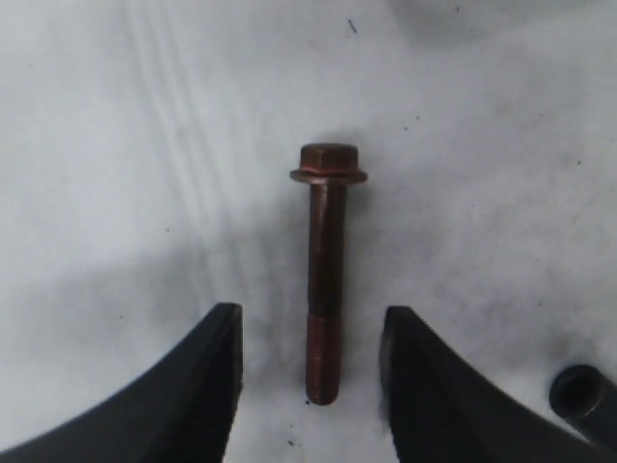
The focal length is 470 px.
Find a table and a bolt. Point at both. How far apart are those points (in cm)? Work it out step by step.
Table: pixel (117, 145), depth: about 12.6 cm
Bolt: pixel (327, 251), depth: about 12.7 cm
Offset across the image: about 6.2 cm
Depth offset = 12.7 - 12.6 = 0.1 cm
Distance = sqrt(offset across the image^2 + depth offset^2) = sqrt(6.2^2 + 0.1^2) = 6.2 cm
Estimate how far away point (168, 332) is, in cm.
13.3
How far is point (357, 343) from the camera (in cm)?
13.7
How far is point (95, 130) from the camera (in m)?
0.125
